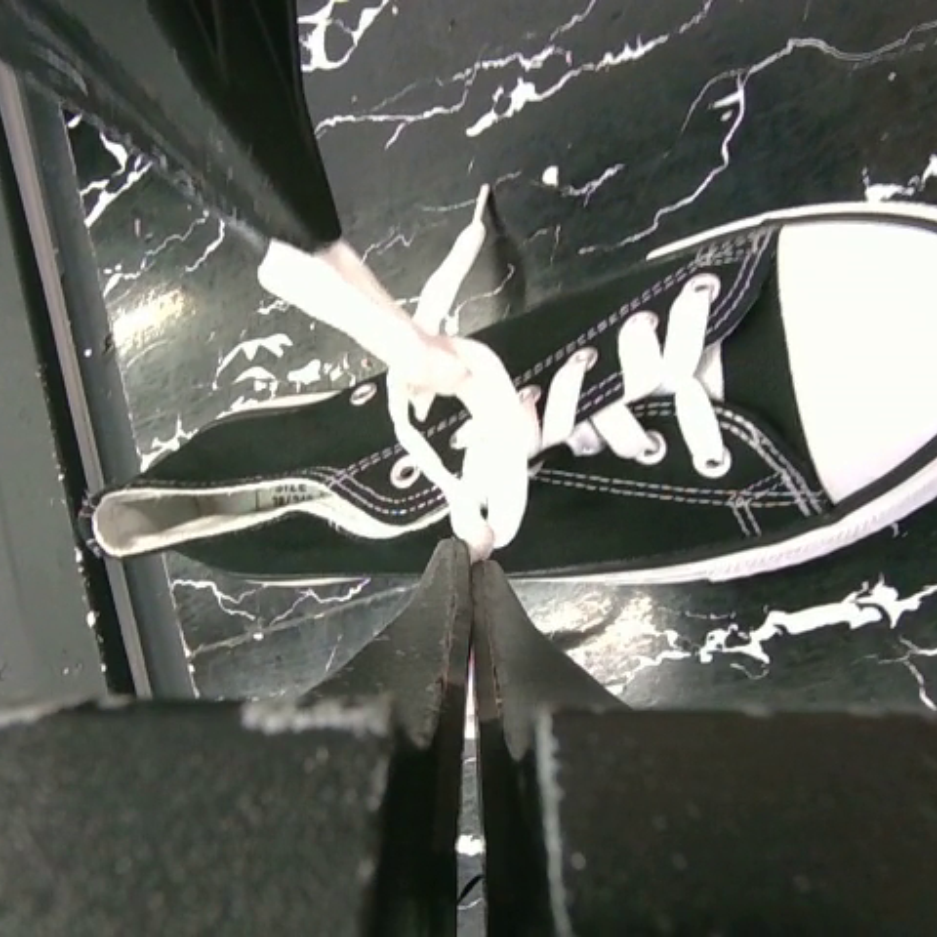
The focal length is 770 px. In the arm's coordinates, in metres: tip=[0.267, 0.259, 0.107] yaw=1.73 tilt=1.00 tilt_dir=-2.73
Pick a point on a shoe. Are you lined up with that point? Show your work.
Shoe: at (795, 375)
Where the gripper would land if lowered vertically: (479, 575)
Gap right in the image ≈ 0.061 m
Gap up in the image ≈ 0.045 m
Image right, in the arm's axes = (cos(yaw), sin(yaw)) = (cos(1.73), sin(1.73)) = (-0.159, 0.987)
Image up, in the arm's axes = (-sin(yaw), cos(yaw)) = (-0.987, -0.159)
Move = gap right · image right + gap up · image up = 0.061 · (-0.159, 0.987) + 0.045 · (-0.987, -0.159) = (-0.054, 0.053) m
Goal = tip + move = (0.267, 0.259) + (-0.054, 0.053) = (0.213, 0.312) m
Distance to move = √((-0.054)² + 0.053²) = 0.076 m
Lined up (within 0.02 m)? 0.076 ≥ 0.02, so no
